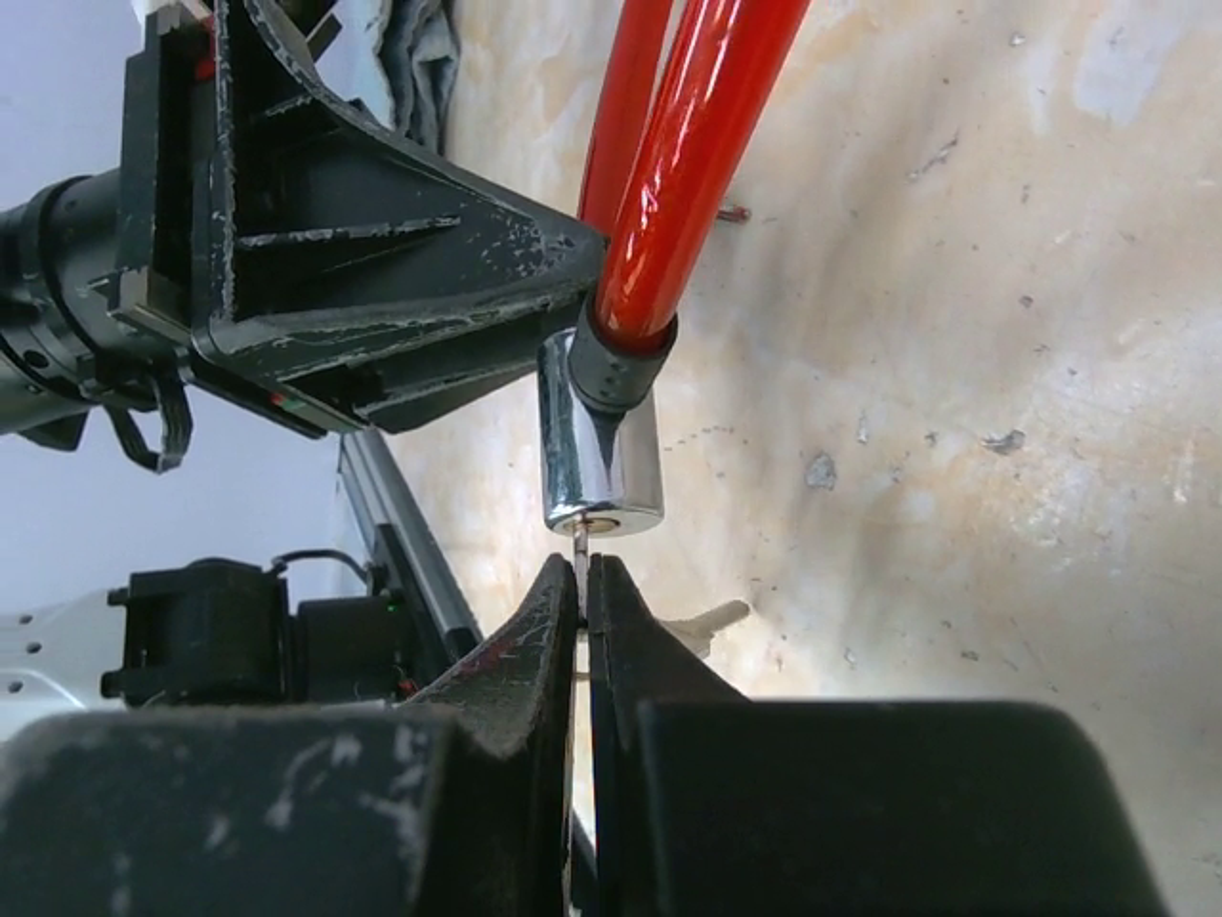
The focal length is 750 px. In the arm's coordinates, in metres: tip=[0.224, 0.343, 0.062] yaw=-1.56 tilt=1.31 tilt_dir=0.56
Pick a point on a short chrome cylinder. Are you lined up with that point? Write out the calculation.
Short chrome cylinder: pixel (600, 457)
Spot straight below the gripper: (784, 563)
Error right in the picture ≈ 0.011 m, ignoring height (the point only appears left of the landing spot because of the viewpoint)
Error up in the picture ≈ 0.020 m
Picture right, in the arm's axes = (cos(yaw), sin(yaw)) = (cos(-1.56), sin(-1.56)) = (0.011, -1.000)
Picture up, in the arm's axes = (-sin(yaw), cos(yaw)) = (1.000, 0.011)
Move = error right · picture right + error up · picture up = 0.011 · (0.011, -1.000) + 0.020 · (1.000, 0.011) = (0.020, -0.011) m
Goal = tip + move = (0.224, 0.343) + (0.020, -0.011) = (0.244, 0.332) m
Distance to move = √(0.020² + (-0.011)²) = 0.023 m
Lined up (within 0.02 m)? 0.023 ≥ 0.02, so no
